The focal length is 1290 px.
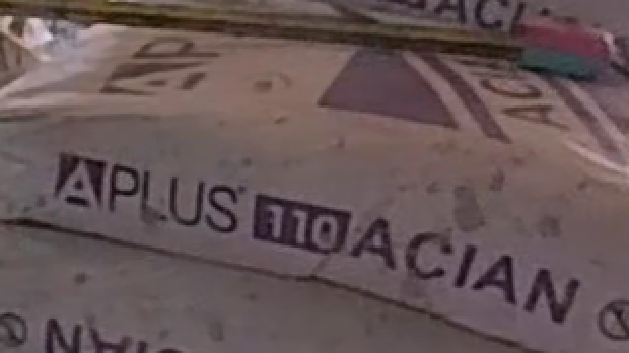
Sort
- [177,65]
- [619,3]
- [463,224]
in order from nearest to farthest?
[463,224] → [177,65] → [619,3]

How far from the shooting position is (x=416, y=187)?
0.90m

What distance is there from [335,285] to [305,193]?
0.234 feet

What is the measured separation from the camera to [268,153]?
2.981 feet

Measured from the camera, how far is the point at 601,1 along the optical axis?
131.1 centimetres

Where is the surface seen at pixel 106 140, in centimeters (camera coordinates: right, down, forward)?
(-15.2, -2.6, 94.1)

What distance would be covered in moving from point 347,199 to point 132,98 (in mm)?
193

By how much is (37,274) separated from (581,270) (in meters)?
0.40

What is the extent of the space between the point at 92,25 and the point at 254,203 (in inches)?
13.70

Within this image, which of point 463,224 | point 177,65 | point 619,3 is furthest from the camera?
point 619,3

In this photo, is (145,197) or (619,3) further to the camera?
(619,3)

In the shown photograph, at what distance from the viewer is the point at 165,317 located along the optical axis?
965 mm

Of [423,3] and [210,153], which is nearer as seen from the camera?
[210,153]

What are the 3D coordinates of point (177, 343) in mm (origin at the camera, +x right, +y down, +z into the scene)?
(-103, 126, 970)

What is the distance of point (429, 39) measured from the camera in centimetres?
113.4

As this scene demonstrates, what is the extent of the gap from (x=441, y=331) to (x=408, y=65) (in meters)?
0.23

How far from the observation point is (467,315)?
0.92m

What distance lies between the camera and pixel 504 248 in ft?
2.93

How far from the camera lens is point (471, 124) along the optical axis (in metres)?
0.95

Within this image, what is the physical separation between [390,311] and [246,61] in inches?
10.02

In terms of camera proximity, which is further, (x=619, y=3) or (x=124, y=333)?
(x=619, y=3)

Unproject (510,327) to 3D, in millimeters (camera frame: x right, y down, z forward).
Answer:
(136, 106, 912)

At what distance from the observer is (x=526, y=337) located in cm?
91.2
